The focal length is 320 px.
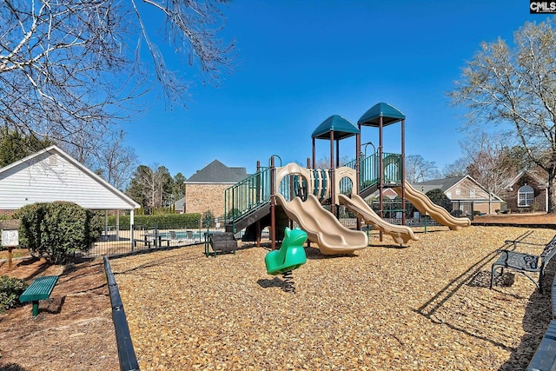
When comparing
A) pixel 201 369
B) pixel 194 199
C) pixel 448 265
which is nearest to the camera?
pixel 201 369

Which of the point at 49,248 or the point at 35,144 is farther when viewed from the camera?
the point at 49,248

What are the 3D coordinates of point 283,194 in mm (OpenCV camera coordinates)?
(208, 321, 11797)

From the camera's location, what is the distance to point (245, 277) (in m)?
6.77

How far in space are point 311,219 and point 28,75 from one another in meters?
7.01

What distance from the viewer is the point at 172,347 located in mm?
3572

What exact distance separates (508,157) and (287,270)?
27085 mm

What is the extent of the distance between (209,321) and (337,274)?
3213 millimetres

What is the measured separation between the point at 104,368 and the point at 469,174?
48736 mm

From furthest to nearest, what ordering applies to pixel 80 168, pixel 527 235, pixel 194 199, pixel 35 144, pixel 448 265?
pixel 194 199, pixel 80 168, pixel 527 235, pixel 448 265, pixel 35 144

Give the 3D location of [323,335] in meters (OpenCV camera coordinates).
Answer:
(0.54, 1.80, 3.82)

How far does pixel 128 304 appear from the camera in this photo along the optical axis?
17.0 feet

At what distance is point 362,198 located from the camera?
1188cm

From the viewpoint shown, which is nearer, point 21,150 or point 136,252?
point 21,150

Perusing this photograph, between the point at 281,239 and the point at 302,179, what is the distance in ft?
7.65

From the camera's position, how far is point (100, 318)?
489 centimetres

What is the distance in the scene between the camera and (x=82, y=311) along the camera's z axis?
5.23 m

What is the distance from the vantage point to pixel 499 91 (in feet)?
68.7

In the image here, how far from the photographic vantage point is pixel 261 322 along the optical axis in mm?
4285

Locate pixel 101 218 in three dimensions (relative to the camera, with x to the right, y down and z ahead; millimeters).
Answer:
(-6158, 1150, 11133)

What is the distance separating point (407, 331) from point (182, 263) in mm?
6262

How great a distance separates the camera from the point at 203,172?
38.8 meters

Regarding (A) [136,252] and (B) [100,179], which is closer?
(A) [136,252]
